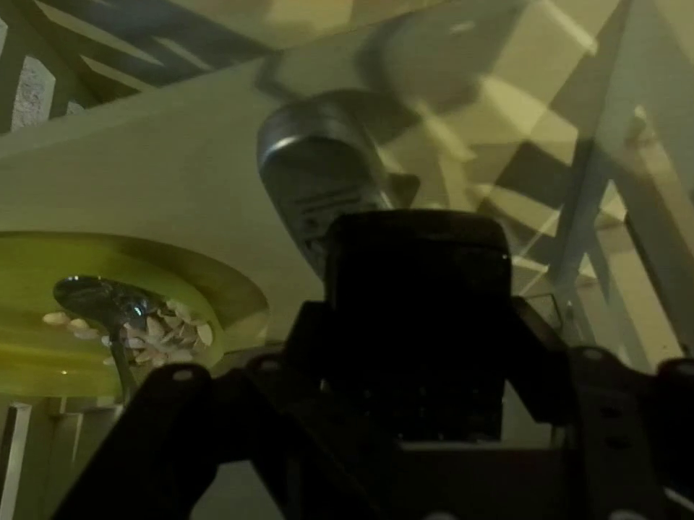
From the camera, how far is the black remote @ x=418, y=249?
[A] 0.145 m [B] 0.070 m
A
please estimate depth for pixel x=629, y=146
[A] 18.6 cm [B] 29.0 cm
A
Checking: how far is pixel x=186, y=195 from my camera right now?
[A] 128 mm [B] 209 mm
B
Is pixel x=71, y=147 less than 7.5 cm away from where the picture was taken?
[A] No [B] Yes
A
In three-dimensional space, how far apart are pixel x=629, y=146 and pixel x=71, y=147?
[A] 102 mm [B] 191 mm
B
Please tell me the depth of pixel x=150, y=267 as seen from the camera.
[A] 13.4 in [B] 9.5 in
B
